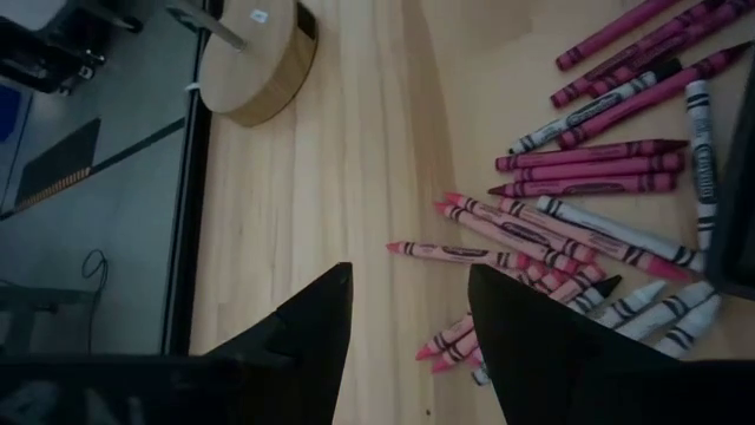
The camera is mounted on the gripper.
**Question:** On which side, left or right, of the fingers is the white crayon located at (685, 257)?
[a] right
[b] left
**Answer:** a

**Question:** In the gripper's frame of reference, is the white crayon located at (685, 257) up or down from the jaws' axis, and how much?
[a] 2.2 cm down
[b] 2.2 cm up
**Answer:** a

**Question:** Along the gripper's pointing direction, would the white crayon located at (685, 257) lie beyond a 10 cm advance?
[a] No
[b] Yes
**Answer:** a

